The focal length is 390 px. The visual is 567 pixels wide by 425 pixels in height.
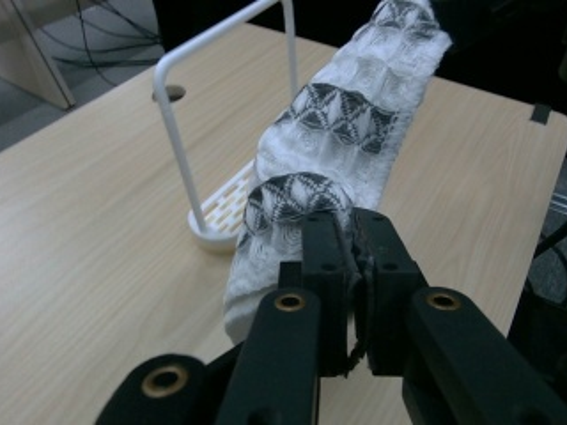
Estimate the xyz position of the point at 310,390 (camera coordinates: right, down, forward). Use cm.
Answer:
(0.4, 2.4, 5.2)

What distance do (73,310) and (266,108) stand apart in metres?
0.339

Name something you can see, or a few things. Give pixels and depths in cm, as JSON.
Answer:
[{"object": "cloth", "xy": [335, 124], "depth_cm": 11.4}, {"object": "rack", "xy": [213, 234], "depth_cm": 36.7}]

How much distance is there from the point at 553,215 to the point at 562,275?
214 millimetres

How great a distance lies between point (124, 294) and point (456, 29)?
1.103 ft

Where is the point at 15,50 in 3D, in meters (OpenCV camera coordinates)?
(-1.061, -0.644, 1.599)

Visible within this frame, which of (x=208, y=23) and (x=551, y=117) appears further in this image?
(x=208, y=23)

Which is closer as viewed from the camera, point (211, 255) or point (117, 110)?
point (211, 255)

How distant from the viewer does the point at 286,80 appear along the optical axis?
0.584 meters

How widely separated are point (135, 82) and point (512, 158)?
54.5cm

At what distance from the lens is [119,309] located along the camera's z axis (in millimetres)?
350

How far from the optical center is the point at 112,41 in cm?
207.2

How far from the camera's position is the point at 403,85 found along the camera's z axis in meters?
0.126

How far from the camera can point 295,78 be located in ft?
1.259

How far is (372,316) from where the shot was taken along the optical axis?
0.075 meters

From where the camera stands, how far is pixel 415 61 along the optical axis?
0.130 meters

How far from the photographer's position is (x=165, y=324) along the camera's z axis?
33.6cm
